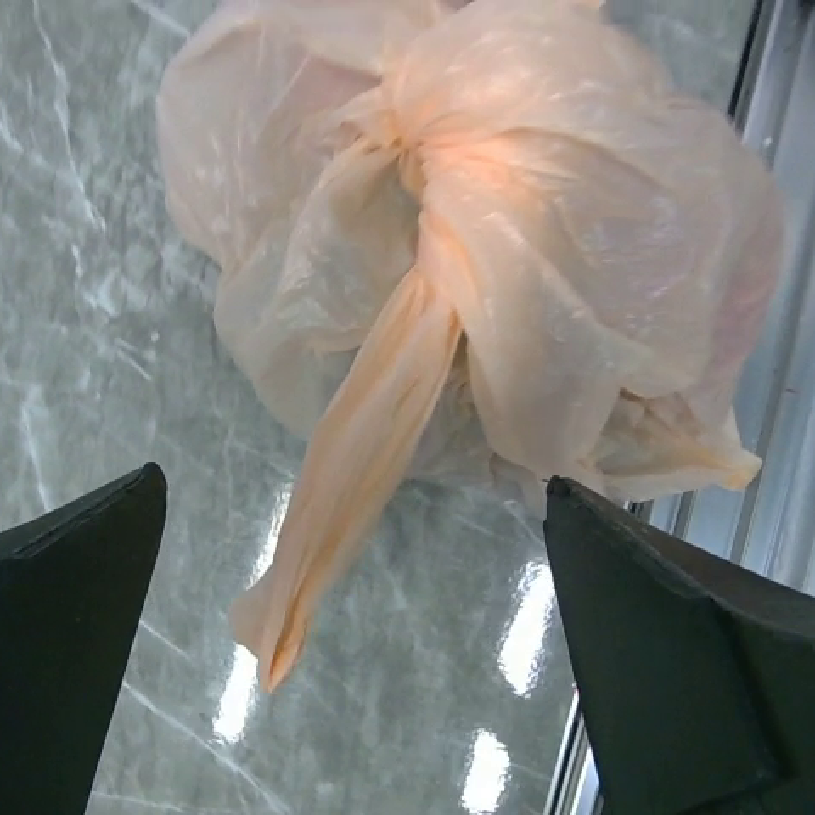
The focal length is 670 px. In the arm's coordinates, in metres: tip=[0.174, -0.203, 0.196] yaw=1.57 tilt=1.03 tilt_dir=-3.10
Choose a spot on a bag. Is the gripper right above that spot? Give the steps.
Bag: at (493, 250)
Spot straight below the gripper: (365, 493)
Offset right in the image ≈ 0.034 m
Offset up in the image ≈ 0.064 m
Image right, in the arm's axes = (cos(yaw), sin(yaw)) = (cos(1.57), sin(1.57)) = (0.001, 1.000)
Image up, in the arm's axes = (-sin(yaw), cos(yaw)) = (-1.000, 0.001)
Move = offset right × image right + offset up × image up = 0.034 × (0.001, 1.000) + 0.064 × (-1.000, 0.001) = (-0.064, 0.034) m
Goal = tip + move = (0.174, -0.203) + (-0.064, 0.034) = (0.110, -0.169) m
Distance to move = √((-0.064)² + 0.034²) = 0.072 m
Lined up (within 0.02 m)? 0.072 ≥ 0.02, so no
